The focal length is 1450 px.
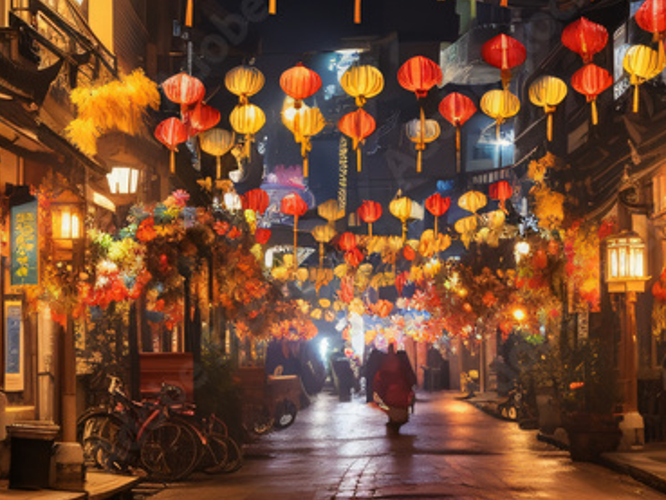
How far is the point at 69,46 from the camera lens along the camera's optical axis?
26270 millimetres

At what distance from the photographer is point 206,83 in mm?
42157

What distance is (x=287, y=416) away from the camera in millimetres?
37762

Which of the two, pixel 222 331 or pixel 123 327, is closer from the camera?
pixel 123 327

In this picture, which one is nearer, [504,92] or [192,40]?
[504,92]

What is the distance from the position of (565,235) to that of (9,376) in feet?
43.9

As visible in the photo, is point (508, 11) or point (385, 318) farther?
point (385, 318)

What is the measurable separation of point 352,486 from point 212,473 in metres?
3.98

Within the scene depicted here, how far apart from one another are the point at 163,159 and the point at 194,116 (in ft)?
14.6

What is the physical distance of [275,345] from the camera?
54143 millimetres

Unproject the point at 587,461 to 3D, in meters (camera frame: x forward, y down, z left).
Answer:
(24.97, 3.66, -4.41)

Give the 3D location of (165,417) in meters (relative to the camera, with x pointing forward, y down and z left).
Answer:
(21.92, 2.53, 2.53)

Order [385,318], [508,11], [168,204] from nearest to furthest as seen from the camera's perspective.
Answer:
[168,204] → [508,11] → [385,318]

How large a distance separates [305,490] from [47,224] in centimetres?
487

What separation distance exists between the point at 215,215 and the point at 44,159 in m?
6.58

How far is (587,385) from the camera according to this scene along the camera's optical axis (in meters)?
26.0

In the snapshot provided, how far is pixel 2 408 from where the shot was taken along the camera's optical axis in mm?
18838

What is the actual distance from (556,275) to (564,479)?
37.3 feet

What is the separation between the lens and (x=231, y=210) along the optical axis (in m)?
35.4

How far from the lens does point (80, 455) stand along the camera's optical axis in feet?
58.4

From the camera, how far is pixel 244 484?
67.6 ft

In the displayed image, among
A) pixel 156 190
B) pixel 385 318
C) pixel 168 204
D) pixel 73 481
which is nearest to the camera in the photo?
pixel 73 481

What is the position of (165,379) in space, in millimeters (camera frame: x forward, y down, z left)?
(24744, 2215, 2855)
